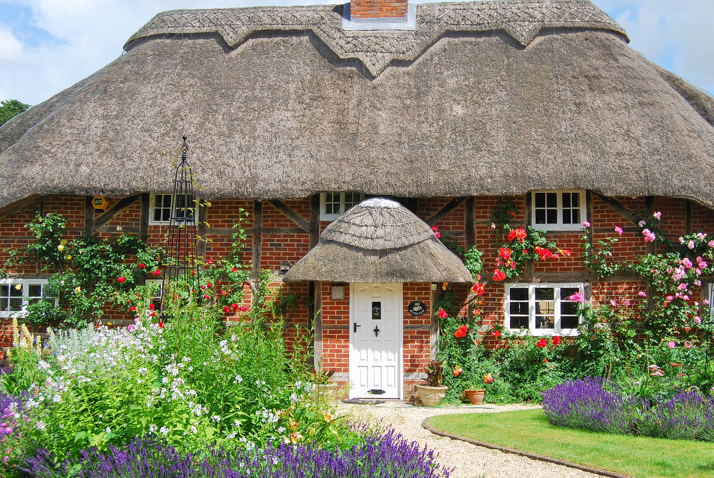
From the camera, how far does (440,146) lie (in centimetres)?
1156

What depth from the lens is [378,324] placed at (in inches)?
436

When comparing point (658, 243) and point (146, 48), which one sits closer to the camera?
point (658, 243)

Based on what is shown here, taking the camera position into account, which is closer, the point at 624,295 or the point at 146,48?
the point at 624,295

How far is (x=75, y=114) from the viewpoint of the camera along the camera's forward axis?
1266cm

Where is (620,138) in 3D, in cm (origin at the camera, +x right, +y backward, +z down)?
(443, -1127, -169)

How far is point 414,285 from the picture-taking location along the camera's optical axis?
36.2ft

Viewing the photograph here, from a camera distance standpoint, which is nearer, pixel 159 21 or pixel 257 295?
pixel 257 295

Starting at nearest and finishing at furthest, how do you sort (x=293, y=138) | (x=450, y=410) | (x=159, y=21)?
(x=450, y=410), (x=293, y=138), (x=159, y=21)

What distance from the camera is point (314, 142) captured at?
1178cm

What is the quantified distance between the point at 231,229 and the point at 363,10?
5414 millimetres

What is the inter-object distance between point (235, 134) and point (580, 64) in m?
6.49

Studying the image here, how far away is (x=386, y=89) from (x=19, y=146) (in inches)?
274

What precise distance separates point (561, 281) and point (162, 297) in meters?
6.53

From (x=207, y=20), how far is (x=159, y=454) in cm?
1083

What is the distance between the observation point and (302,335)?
11036mm

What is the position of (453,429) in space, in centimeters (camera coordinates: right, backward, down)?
(123, -862, 242)

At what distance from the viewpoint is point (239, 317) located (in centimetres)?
1177

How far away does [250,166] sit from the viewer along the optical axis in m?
11.6

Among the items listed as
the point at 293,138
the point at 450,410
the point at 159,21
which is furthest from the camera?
the point at 159,21

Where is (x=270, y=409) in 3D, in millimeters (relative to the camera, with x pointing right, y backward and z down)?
(-735, -5792, 1452)

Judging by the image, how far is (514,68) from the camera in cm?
1260

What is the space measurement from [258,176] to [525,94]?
4.99 m
